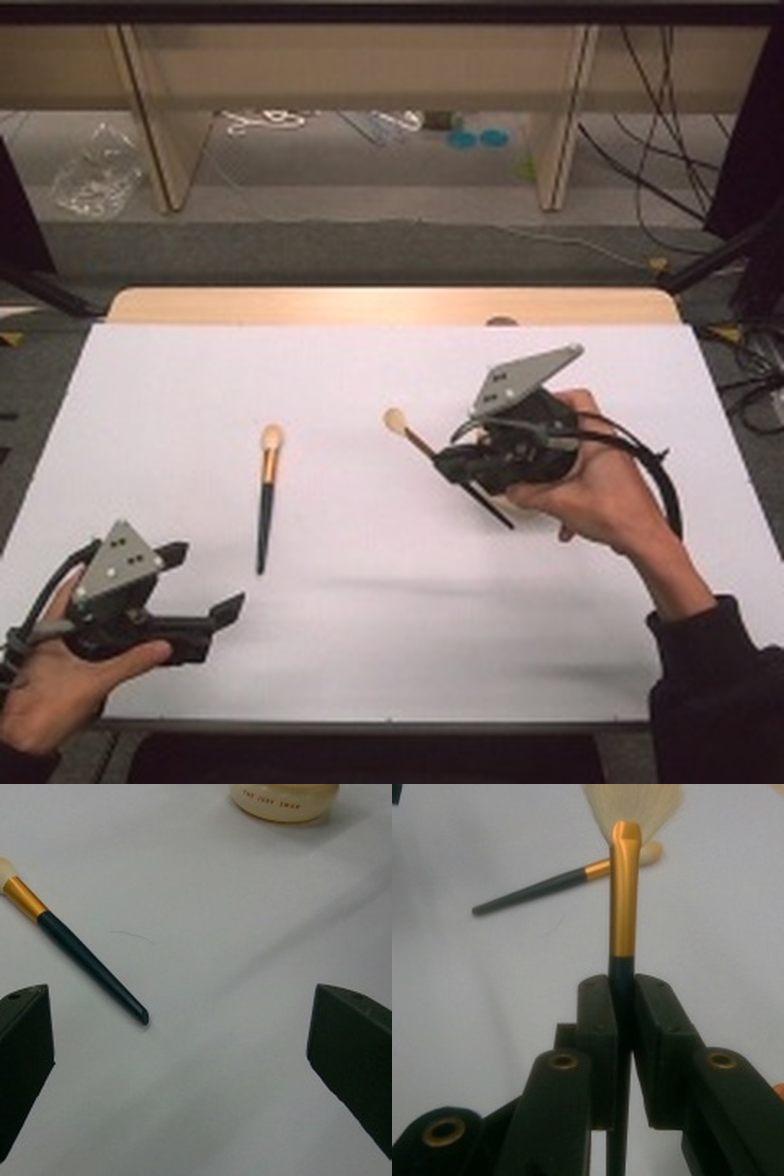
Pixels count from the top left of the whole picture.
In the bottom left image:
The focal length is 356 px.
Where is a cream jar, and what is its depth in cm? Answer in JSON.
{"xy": [285, 799], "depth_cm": 31.0}
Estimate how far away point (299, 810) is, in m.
0.313
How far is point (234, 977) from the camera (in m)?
0.220
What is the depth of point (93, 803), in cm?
35.5
